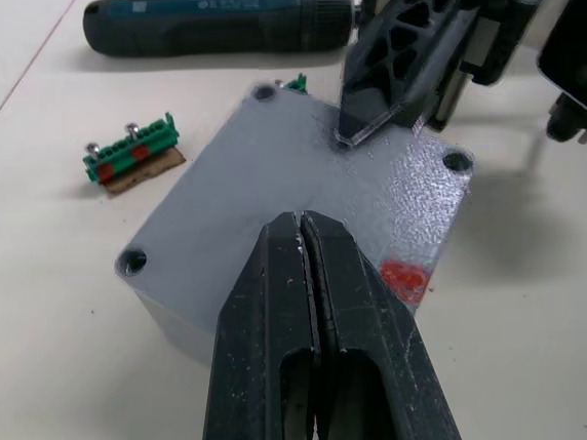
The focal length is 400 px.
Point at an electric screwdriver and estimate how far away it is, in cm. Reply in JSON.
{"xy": [307, 18], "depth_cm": 25.2}
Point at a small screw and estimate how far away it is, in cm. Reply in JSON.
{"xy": [92, 148], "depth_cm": 19.1}
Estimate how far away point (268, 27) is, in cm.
25.2
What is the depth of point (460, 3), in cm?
12.6
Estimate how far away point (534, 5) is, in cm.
12.4
